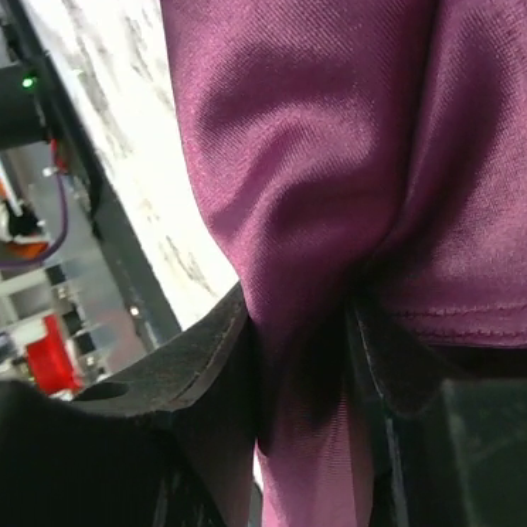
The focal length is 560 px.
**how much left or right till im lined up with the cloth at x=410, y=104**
0.020 meters to the right.

